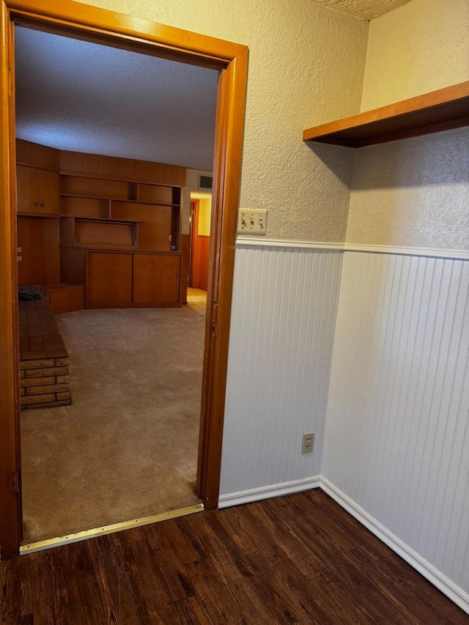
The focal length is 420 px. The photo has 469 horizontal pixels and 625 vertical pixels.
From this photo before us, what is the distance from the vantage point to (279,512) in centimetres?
197

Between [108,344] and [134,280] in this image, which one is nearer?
[108,344]

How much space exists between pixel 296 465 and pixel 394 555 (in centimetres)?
57

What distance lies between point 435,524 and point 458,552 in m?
0.11

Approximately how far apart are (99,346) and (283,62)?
3497 millimetres

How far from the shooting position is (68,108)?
3.85 metres

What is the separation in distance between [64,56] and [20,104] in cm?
140

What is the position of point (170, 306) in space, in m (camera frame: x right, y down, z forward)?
(-1.08, -0.10, 7.03)

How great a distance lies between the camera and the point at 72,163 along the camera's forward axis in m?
6.10

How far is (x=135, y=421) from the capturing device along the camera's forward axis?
283 centimetres

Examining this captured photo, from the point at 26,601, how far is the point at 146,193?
6157 millimetres

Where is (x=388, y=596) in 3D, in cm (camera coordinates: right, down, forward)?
(56, 104, 153)

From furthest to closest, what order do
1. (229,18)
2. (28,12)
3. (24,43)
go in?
(24,43) → (229,18) → (28,12)

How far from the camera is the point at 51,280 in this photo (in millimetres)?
6422

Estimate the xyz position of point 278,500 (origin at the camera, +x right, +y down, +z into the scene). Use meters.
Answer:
(0.22, 0.93, 2.07)

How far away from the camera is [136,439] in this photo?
2586 millimetres

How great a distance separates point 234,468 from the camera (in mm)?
1988

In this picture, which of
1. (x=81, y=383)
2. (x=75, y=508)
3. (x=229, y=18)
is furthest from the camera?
(x=81, y=383)

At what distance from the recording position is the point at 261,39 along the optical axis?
5.50ft

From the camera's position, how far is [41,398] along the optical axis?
2969 mm

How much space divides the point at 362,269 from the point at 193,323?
4.11 m

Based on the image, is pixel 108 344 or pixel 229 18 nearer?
pixel 229 18

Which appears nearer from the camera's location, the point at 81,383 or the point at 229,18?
the point at 229,18
